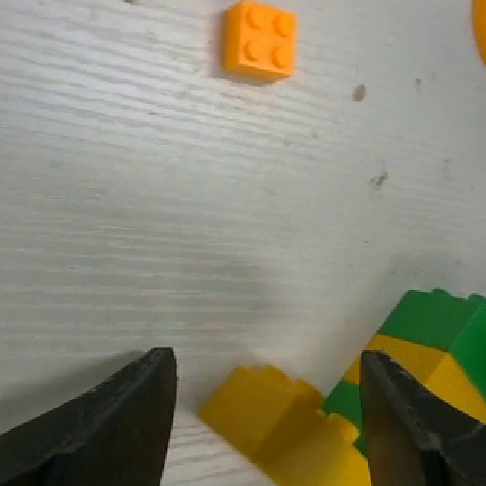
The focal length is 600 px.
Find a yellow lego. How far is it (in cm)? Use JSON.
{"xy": [259, 32], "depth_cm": 14.9}
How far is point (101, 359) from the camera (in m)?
0.15
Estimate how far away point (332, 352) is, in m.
0.19
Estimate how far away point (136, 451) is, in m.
0.12
